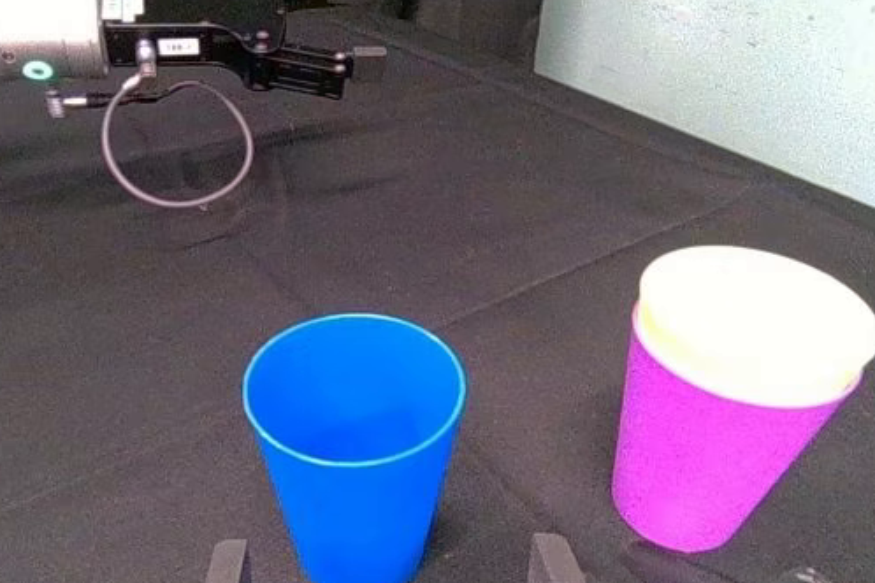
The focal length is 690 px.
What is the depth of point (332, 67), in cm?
36.5
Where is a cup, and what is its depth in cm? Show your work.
Location: (352, 397)
Endpoints: (327, 316), (418, 567)
Apparent span = sqrt((418 - 327)^2 + (567 - 316)^2) = 267 px
True span ≈ 8.8 cm
Distance = focal length * true span / apparent span = 690 * 8.8 / 267 = 22.7 cm
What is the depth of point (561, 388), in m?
0.312
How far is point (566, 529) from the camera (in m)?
0.254
